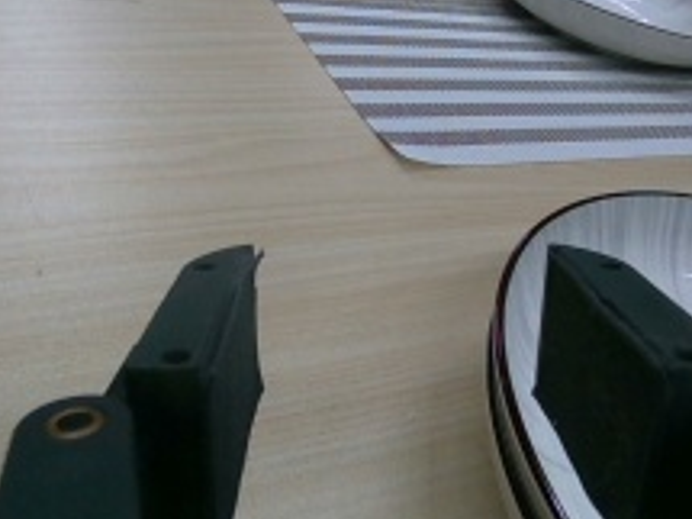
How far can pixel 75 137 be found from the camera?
0.24m

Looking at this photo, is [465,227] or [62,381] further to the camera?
[465,227]

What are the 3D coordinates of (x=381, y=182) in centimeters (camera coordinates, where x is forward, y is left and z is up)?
(26.4, -1.3, 2.9)

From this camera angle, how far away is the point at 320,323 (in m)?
0.20

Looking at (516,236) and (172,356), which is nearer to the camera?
(172,356)

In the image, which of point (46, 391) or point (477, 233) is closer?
point (46, 391)

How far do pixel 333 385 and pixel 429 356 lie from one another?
3.2 centimetres

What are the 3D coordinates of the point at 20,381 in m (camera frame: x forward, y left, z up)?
(0.165, 0.077, -0.029)

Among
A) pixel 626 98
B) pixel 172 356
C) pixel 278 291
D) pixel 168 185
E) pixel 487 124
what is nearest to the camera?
pixel 172 356

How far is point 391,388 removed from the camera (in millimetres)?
189

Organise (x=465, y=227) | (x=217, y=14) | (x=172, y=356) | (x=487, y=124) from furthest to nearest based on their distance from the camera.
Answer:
1. (x=217, y=14)
2. (x=487, y=124)
3. (x=465, y=227)
4. (x=172, y=356)

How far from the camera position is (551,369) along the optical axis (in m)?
0.10

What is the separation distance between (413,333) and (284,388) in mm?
46

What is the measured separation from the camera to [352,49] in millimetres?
346

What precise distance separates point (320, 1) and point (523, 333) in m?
0.27

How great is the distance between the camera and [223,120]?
0.27 m

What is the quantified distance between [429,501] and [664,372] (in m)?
0.11

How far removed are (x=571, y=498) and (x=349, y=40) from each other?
26.4cm

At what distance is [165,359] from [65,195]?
0.530 feet

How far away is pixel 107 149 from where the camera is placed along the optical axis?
0.24m

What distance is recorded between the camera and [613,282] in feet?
0.30

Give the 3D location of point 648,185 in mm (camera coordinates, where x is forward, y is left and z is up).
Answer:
(310, -135, 33)

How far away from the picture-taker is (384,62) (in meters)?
0.34
